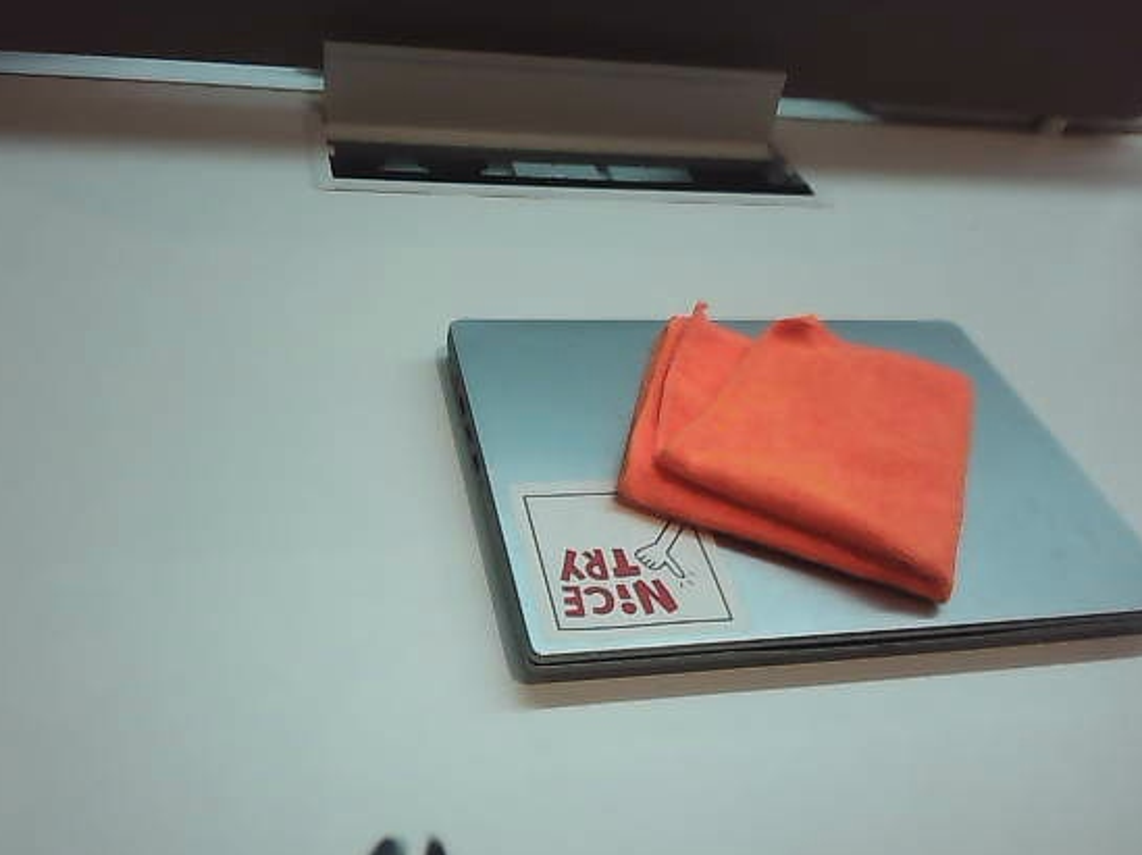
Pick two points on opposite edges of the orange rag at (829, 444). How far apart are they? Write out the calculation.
Actual size ≈ 16.0 cm
Opposite edges: (644, 387), (964, 486)
Size in pixels = sqrt((964 - 644)^2 + (486 - 387)^2) = 335 px
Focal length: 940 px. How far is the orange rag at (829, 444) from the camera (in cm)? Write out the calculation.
Depth = focal length * actual size / size in pixels = 940 * 16.0 / 335 = 44.9 cm
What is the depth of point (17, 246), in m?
0.55
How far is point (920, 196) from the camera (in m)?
0.77
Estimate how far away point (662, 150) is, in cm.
76.5
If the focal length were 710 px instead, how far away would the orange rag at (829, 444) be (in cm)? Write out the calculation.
Depth = focal length * actual size / size in pixels = 710 * 16.0 / 335 = 33.9 cm
